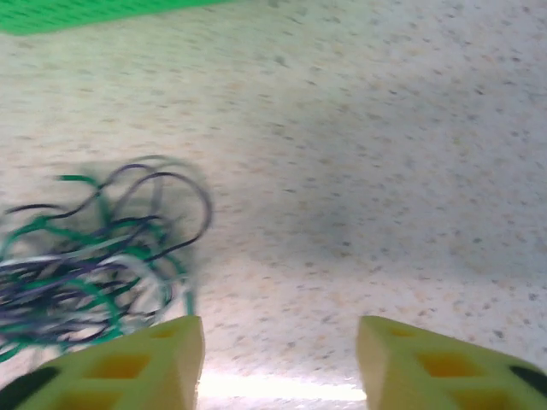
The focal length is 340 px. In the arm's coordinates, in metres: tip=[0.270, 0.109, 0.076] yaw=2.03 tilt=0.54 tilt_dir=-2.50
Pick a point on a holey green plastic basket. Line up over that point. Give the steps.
Holey green plastic basket: pixel (23, 17)
Spot straight below the gripper: (295, 288)
Gap right in the picture ≈ -0.132 m
Gap up in the picture ≈ 0.135 m
Picture right, in the arm's axes = (cos(yaw), sin(yaw)) = (cos(2.03), sin(2.03)) = (-0.443, 0.896)
Picture up, in the arm's axes = (-sin(yaw), cos(yaw)) = (-0.896, -0.443)
Move = gap right × picture right + gap up × picture up = -0.132 × (-0.443, 0.896) + 0.135 × (-0.896, -0.443) = (-0.062, -0.178) m
Goal = tip + move = (0.270, 0.109) + (-0.062, -0.178) = (0.208, -0.069) m
Length of the move = √((-0.062)² + (-0.178)²) = 0.188 m
Already lined up (within 0.02 m)? 0.188 ≥ 0.02, so no
